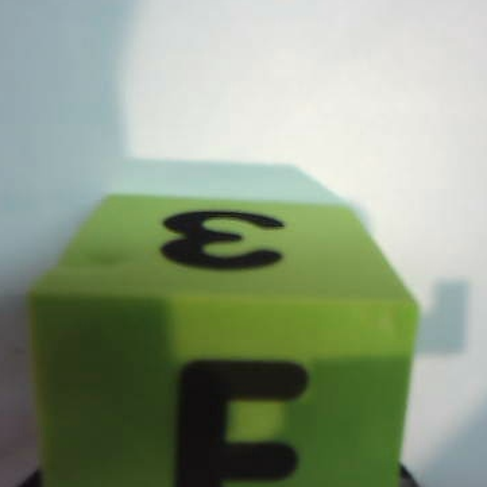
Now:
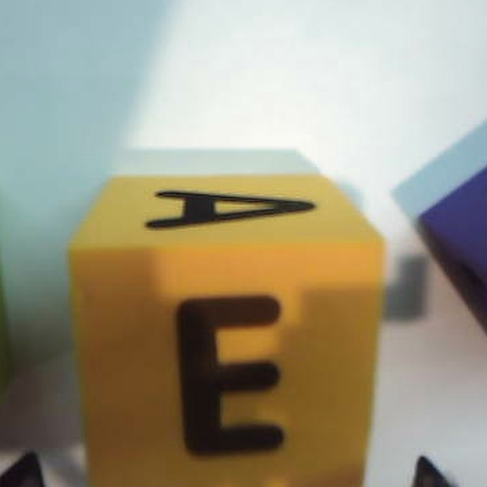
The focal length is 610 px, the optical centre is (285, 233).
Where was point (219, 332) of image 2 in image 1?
moved
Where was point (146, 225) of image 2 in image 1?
moved
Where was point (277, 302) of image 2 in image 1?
moved
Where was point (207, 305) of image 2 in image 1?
moved
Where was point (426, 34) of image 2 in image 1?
out of view
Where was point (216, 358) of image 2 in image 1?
moved
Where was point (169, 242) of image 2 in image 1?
moved
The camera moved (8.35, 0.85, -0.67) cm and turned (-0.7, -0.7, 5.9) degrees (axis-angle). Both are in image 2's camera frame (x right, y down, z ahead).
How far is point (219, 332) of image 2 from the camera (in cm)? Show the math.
In image 1: it moved, so can't triangulate
Estimated depth ≈ 10.0 cm
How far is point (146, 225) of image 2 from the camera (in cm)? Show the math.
In image 1: it moved, so can't triangulate
Estimated depth ≈ 10.4 cm
